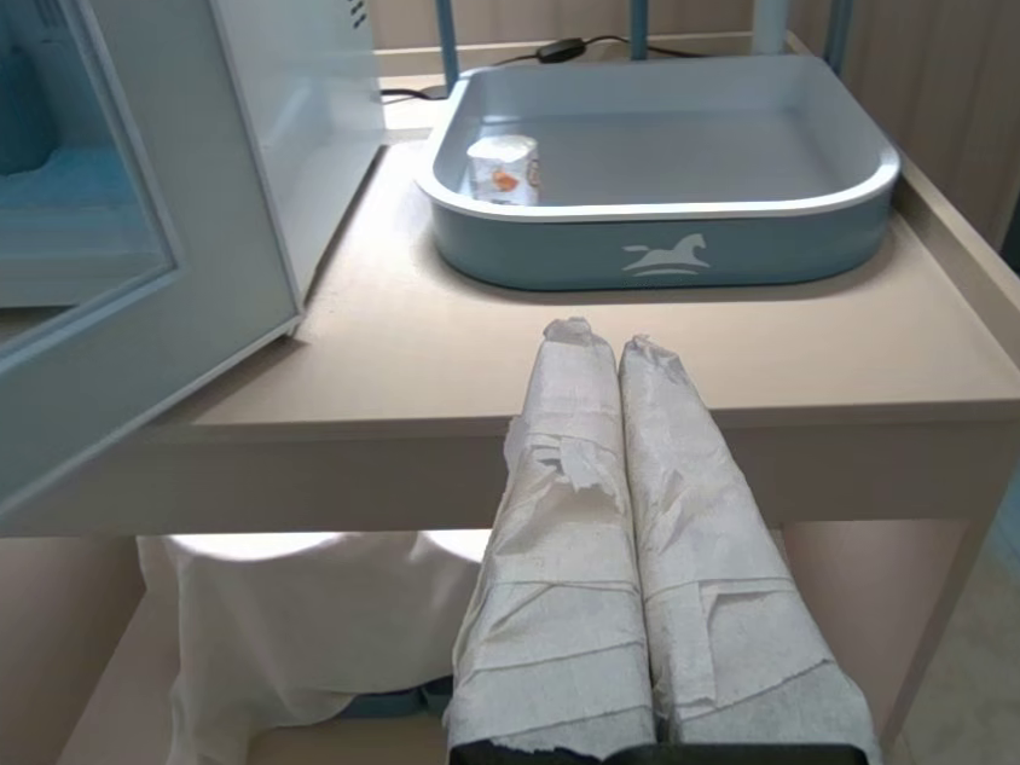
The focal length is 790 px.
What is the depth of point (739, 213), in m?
0.499
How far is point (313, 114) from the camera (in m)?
0.553
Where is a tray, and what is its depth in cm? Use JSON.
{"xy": [718, 162], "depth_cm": 70.2}
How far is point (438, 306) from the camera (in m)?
0.534
